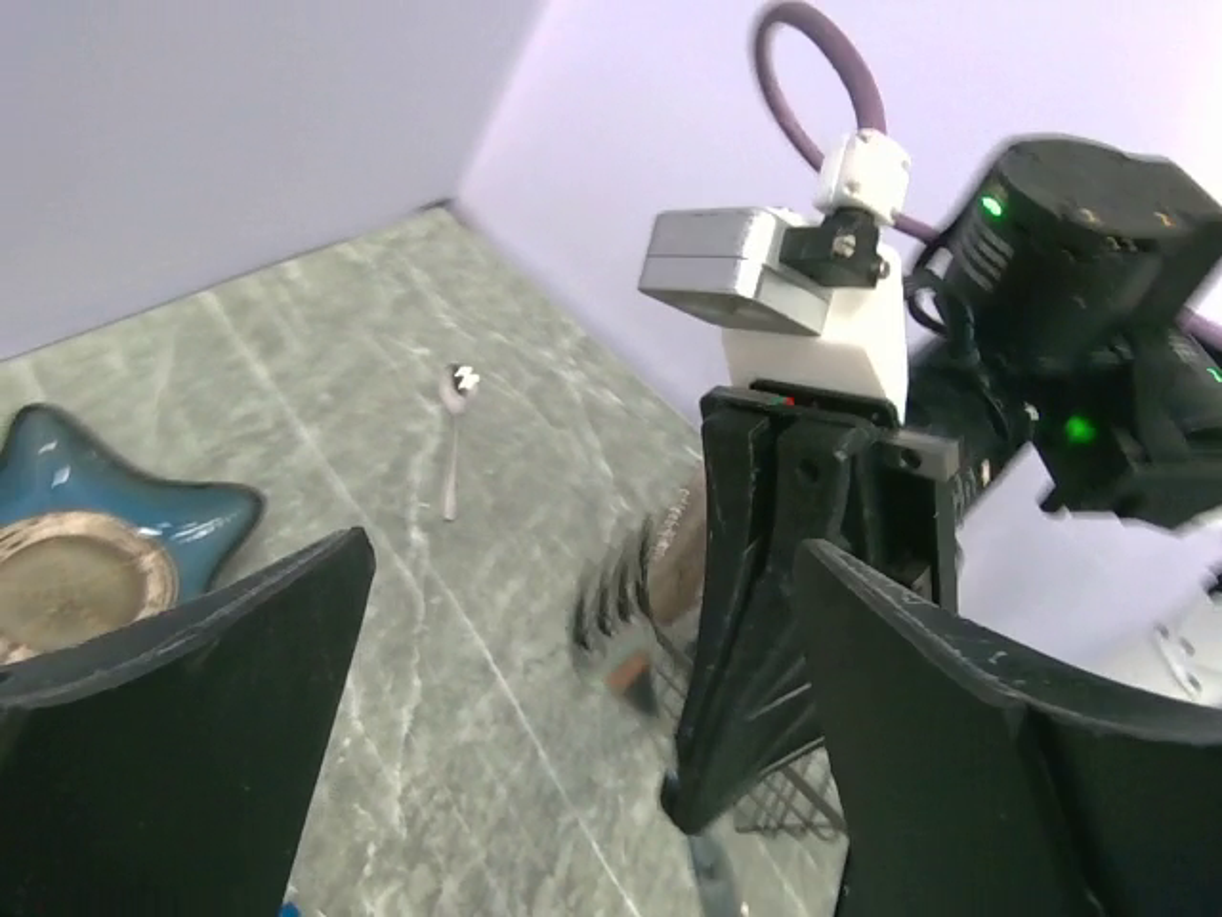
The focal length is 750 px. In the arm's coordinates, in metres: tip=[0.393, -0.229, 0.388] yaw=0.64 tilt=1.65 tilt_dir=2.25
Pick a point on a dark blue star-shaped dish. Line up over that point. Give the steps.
Dark blue star-shaped dish: pixel (69, 488)
Going straight down, the gripper lands: below the picture
Gap right in the picture: about -0.185 m
Gap up in the picture: about 0.210 m
Picture right, in the arm's axes = (cos(yaw), sin(yaw)) = (cos(0.64), sin(0.64)) = (0.802, 0.597)
Picture up, in the arm's axes = (-sin(yaw), cos(yaw)) = (-0.597, 0.802)
Move = gap right * picture right + gap up * picture up = -0.185 * (0.802, 0.597) + 0.210 * (-0.597, 0.802) = (-0.274, 0.058) m
New position = tip + move = (0.393, -0.229) + (-0.274, 0.058) = (0.119, -0.171) m
Length of the move = sqrt((-0.274)^2 + 0.058^2) = 0.280 m
Already lined up (within 0.02 m)? 0.280 >= 0.02, so no
